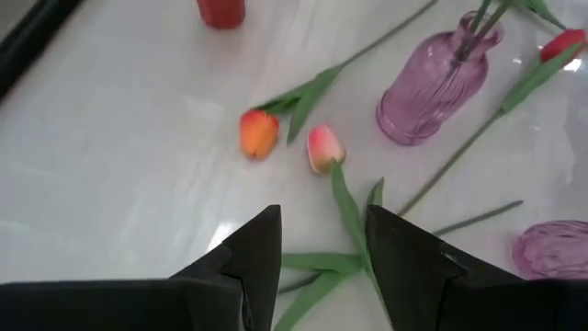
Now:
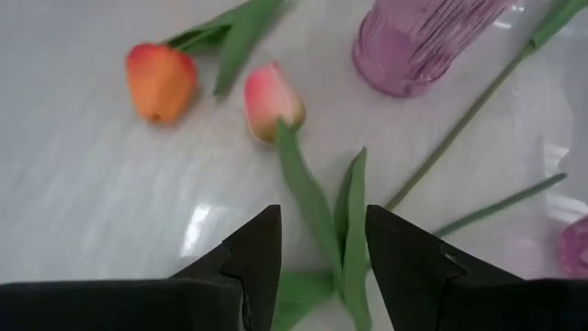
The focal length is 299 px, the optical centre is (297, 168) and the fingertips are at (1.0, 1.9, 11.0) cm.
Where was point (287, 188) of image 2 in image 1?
[335, 203]
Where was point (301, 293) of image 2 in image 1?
[341, 266]
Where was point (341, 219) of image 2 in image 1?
[366, 223]
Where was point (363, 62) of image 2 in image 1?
[382, 121]
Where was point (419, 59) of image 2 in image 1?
[420, 122]
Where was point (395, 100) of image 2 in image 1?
[403, 147]
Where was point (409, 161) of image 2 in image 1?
[411, 188]
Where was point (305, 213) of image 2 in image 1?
[345, 219]
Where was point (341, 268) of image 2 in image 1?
[367, 252]
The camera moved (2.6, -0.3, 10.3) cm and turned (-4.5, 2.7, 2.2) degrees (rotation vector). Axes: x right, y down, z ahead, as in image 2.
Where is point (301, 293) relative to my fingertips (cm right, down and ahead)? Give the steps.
Match in image 1: (341, 266)
Lens distortion: small
Without the rotation = (341, 266) rotated by (4.5, -2.7, -2.2) degrees = (329, 239)
Disparity in y = 239 - 293 = -54 px
Pixels from centre = 239 - 168 = 71 px
Depth = (focal length * move down - pixels from centre * move ahead) / disparity = (299 * (-0.3) - 71 * 10.3) / (-54) = (-89.7 - 731.3) / (-54) = -821 / (-54) = 15.2 cm
Right of the camera = (x - centre x) * depth / focal length = (301 - 297) * 15.2 / 299 = 0.2 cm
Down from the camera = (y - centre y) * depth / focal length = (293 - 168) * 15.2 / 299 = 6.4 cm
Offset = (right, down, depth) - fingertips = (0.2, 6.4, 15.2) - (1.0, 1.9, 11.0) = (-0.8, 4.5, 4.2) cm
Is that point where the fingertips would close? no
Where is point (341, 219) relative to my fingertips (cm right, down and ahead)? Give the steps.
Match in image 1: (366, 223)
Lens distortion: small
Without the rotation = (366, 223) rotated by (4.5, -2.7, -2.2) degrees = (352, 196)
Disparity in y = 196 - 219 = -23 px
Pixels from centre = 196 - 168 = 28 px
Depth = (focal length * move down - pixels from centre * move ahead) / disparity = (299 * (-0.3) - 28 * 10.3) / (-23) = (-89.7 - 288.4) / (-23) = -378.1 / (-23) = 16.4 cm
Right of the camera = (x - centre x) * depth / focal length = (341 - 297) * 16.4 / 299 = 2.4 cm
Down from the camera = (y - centre y) * depth / focal length = (219 - 168) * 16.4 / 299 = 2.8 cm
Offset = (right, down, depth) - fingertips = (2.4, 2.8, 16.4) - (1.0, 1.9, 11.0) = (1.4, 0.9, 5.4) cm
Is that point where the fingertips would close? no
